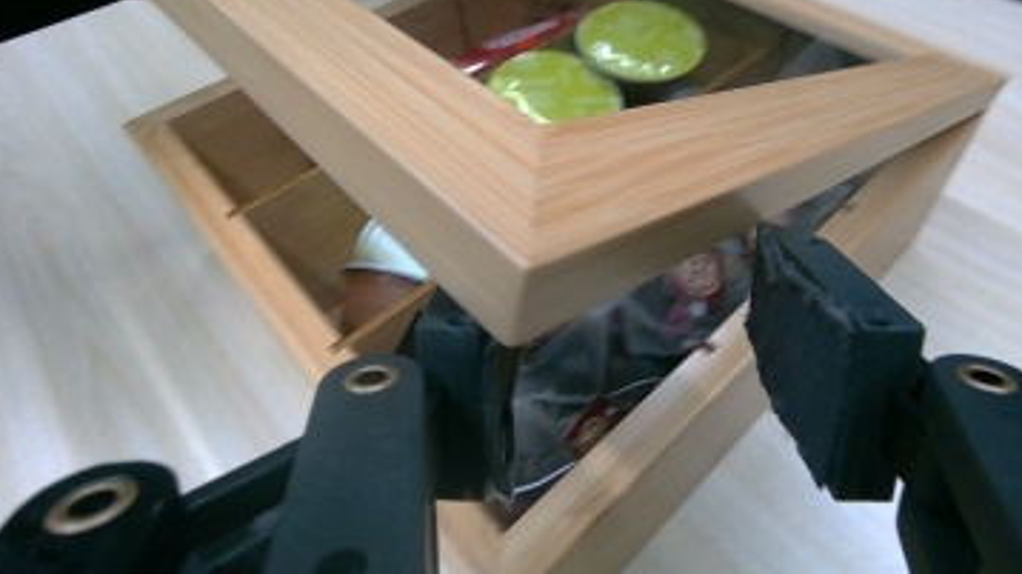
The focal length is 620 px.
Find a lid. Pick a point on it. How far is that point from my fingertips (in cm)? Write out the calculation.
Where the fingertips would meet: pixel (633, 267), depth ≈ 11.2 cm
Lid: pixel (640, 38), depth ≈ 25.9 cm
Ahead = object depth − fingertip depth = 25.9 − 11.2 = 14.7 cm
Right of the fingertips ≈ 1.5 cm
Down from the fingertips ≈ -8.7 cm
Distance = √(ahead² + right² + down²) = √(14.7² + 1.5² + (-8.7)²) = 17.1 cm
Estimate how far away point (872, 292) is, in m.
0.078
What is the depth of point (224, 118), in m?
0.251
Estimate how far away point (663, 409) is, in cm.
14.9
